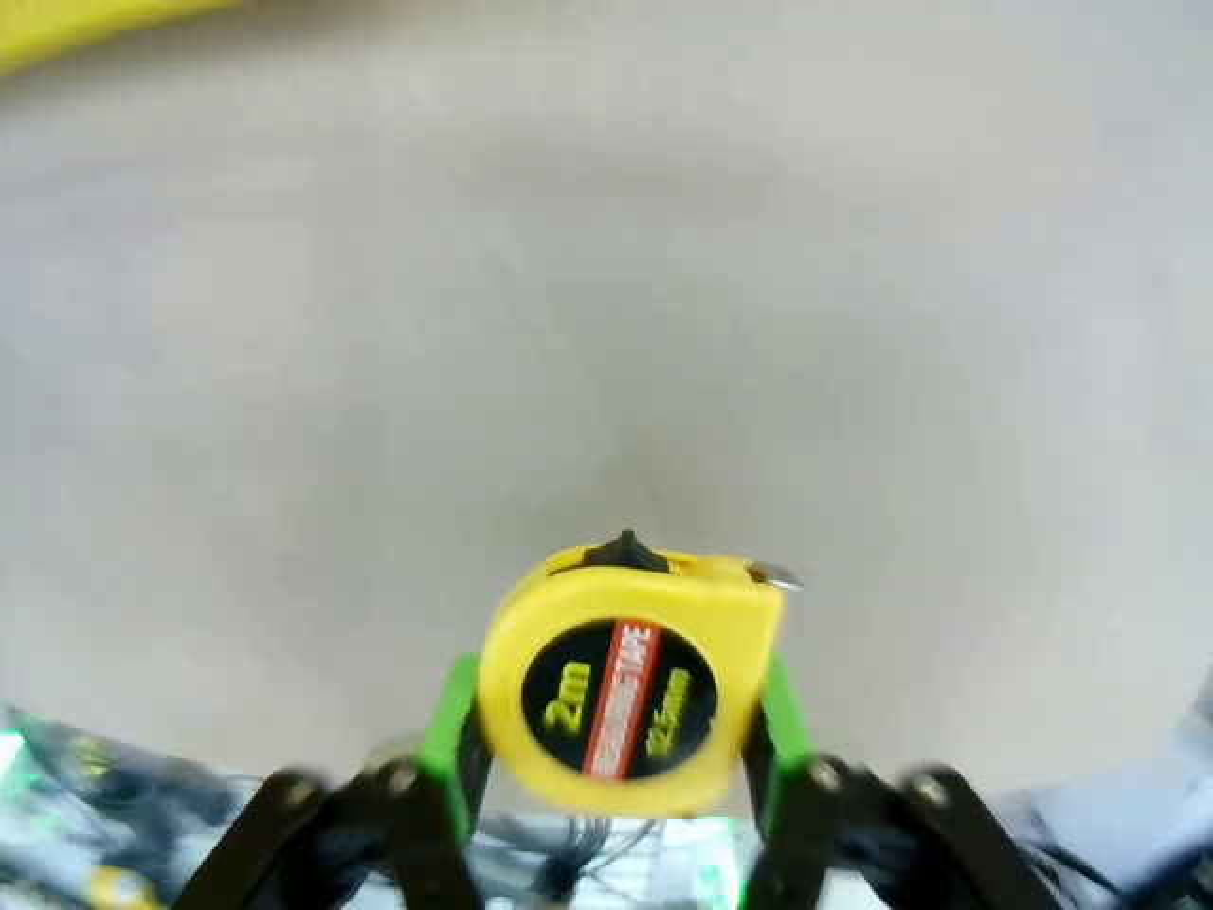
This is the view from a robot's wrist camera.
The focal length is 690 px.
Q: Width across the tape measure at <626, 658>, please.
A: about 5.0 cm
Q: How far is the tape measure at <626, 658> from me, looking through this camera?
A: about 11.7 cm
